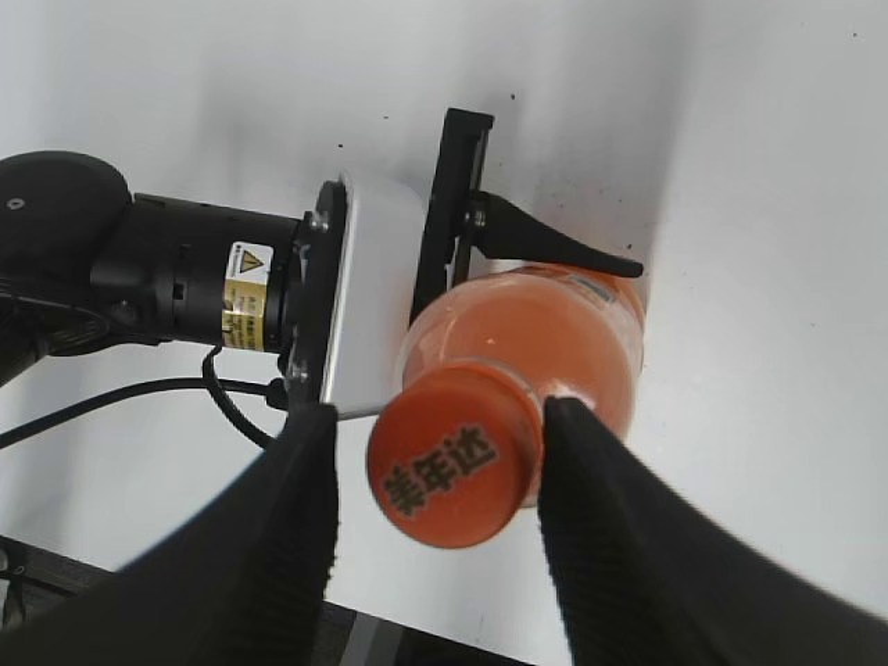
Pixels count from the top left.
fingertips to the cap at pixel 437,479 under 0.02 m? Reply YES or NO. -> YES
